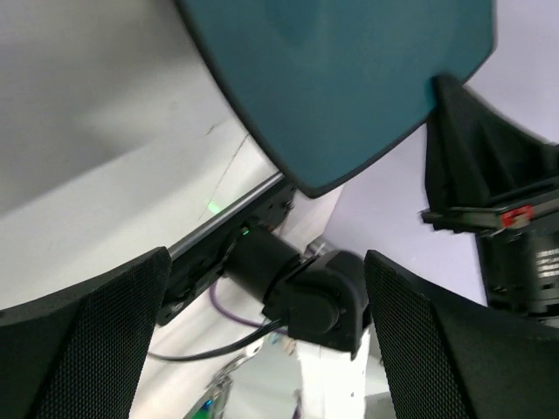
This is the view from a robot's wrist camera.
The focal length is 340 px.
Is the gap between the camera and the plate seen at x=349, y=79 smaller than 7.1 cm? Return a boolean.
false
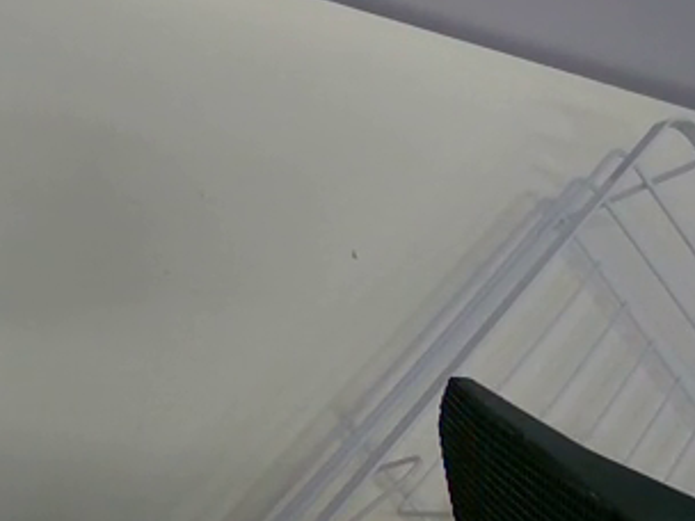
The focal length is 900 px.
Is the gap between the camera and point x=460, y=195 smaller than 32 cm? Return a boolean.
false
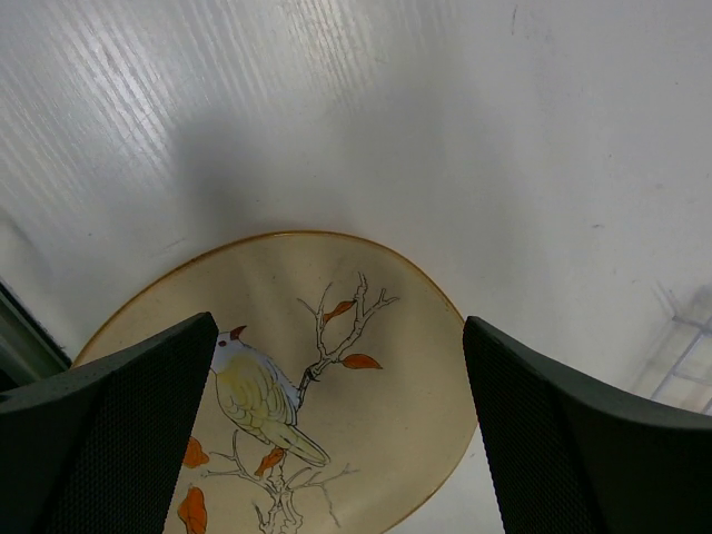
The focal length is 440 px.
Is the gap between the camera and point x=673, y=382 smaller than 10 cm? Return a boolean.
false
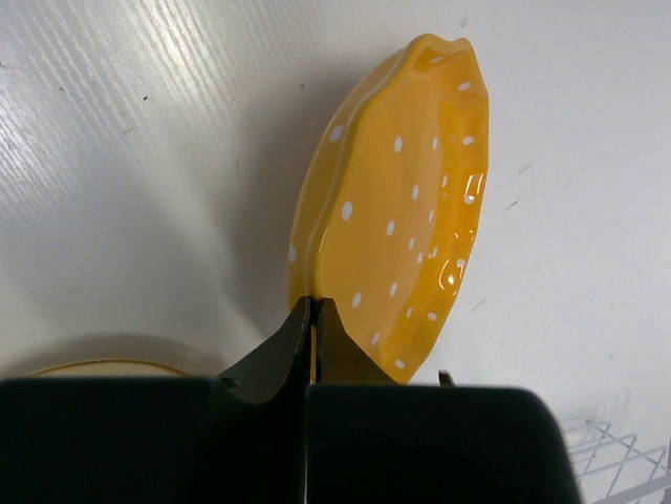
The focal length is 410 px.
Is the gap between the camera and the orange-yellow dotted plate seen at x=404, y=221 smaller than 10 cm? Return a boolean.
false
